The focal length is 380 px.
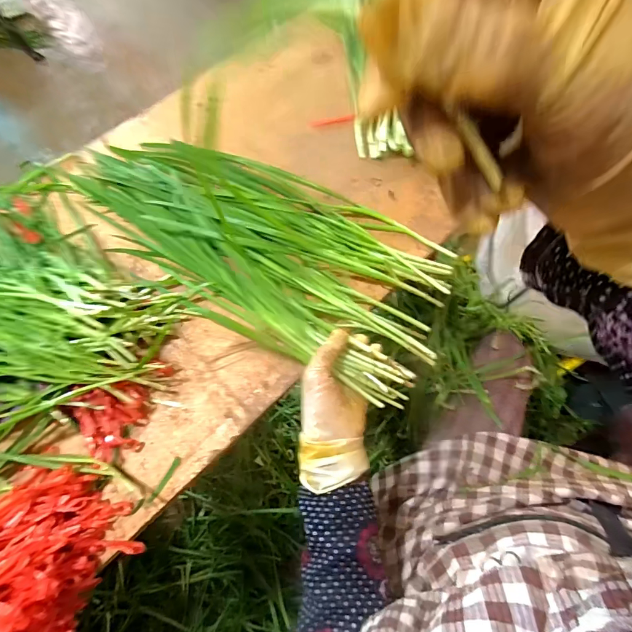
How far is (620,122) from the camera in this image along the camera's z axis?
99 millimetres

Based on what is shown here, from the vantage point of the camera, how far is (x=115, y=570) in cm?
80.9

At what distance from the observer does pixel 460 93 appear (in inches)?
4.02

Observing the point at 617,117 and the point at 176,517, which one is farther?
the point at 176,517

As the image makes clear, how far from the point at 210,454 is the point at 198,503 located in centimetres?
64.2

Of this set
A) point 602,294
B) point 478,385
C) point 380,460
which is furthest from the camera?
point 380,460

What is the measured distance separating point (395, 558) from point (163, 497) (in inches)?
9.70

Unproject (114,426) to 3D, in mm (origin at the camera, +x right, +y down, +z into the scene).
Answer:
(-203, 112, 385)

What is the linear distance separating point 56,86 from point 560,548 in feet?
7.26

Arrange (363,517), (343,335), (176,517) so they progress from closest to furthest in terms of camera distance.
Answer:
(363,517), (343,335), (176,517)

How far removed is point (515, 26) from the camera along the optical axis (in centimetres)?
9.2

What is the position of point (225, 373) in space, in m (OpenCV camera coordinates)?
(-0.100, 0.063, 0.420)

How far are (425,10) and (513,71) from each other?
27 millimetres

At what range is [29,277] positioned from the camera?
386 millimetres

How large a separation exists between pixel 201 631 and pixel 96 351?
662 millimetres

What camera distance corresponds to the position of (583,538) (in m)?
0.34

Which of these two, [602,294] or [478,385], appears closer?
[602,294]

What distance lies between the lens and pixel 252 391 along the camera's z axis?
0.41 meters

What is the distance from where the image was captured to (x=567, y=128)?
4.01 inches

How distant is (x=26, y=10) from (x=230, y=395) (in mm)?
2212

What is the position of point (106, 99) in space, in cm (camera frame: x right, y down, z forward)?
(-91.0, -94.2, 166.0)

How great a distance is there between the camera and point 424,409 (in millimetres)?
587

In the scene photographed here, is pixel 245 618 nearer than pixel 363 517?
No
